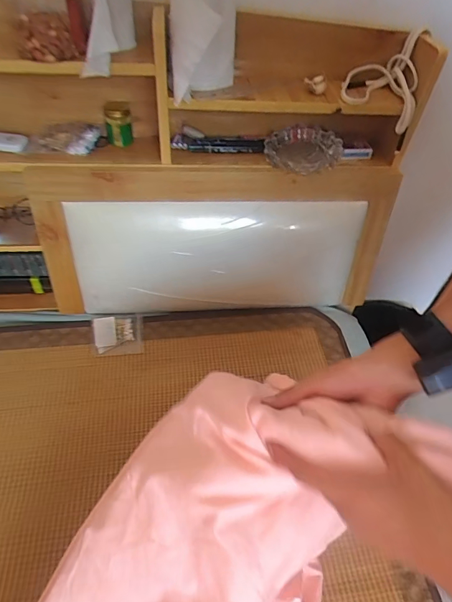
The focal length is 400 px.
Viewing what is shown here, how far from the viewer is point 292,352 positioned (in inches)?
31.45

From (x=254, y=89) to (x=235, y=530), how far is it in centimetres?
63.8

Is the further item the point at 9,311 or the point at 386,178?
the point at 9,311

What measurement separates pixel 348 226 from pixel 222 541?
0.588m

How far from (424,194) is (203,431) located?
855 millimetres

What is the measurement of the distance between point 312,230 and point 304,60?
11.14 inches

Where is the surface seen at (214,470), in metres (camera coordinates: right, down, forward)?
(-0.011, 0.162, 0.380)

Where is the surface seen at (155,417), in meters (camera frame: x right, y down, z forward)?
(-0.125, 0.208, 0.707)

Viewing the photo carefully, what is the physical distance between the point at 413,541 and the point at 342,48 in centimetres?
69.8

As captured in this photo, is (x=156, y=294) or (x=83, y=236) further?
(x=156, y=294)

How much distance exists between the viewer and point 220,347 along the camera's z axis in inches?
31.19

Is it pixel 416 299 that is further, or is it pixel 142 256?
pixel 416 299

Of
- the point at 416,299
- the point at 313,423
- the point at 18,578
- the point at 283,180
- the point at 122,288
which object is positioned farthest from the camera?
the point at 416,299

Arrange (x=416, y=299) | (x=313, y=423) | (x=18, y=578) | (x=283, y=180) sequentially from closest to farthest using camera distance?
(x=313, y=423)
(x=18, y=578)
(x=283, y=180)
(x=416, y=299)

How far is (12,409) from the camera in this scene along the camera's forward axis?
68.9 cm

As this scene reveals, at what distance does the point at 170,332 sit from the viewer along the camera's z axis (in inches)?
31.65

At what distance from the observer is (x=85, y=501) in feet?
2.006

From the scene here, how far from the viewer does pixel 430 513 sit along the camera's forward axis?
28.9 cm

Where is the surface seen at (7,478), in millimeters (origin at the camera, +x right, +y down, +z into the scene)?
(-341, 278, 620)

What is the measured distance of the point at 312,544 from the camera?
0.371 metres

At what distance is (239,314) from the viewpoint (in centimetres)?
83.8

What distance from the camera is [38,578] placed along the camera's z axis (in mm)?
546

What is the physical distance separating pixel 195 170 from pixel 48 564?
0.634m
